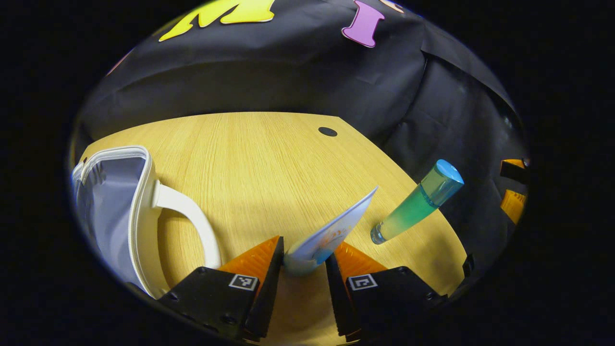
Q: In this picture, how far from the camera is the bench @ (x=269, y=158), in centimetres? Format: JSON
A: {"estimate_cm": 24.5}
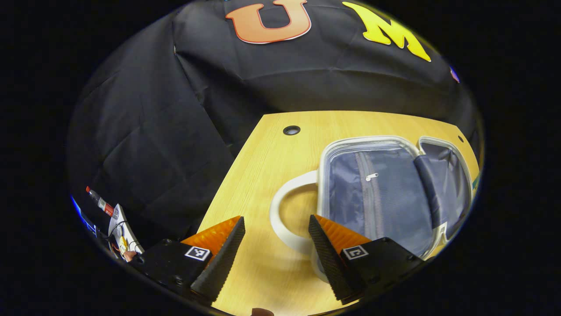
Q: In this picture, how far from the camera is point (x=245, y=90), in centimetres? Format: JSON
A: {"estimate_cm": 43.7}
